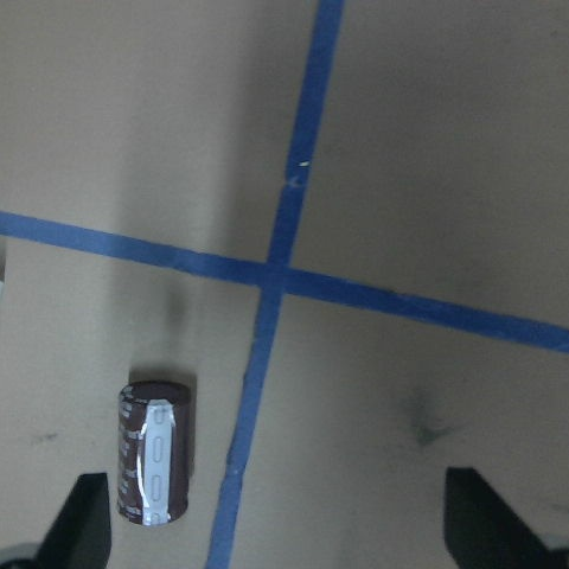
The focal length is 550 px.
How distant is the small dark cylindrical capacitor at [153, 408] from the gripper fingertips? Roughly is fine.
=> 7 cm
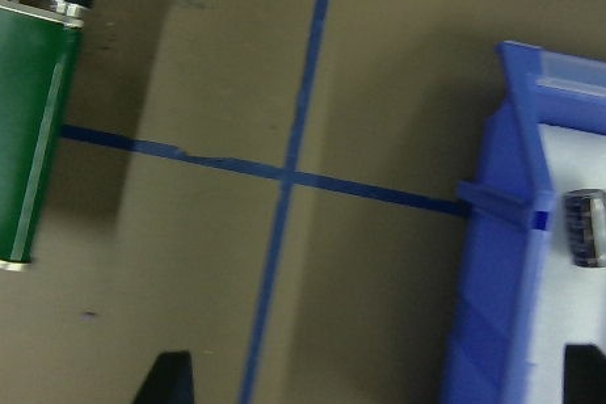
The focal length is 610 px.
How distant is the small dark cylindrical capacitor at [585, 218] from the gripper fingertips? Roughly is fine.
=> 34 cm
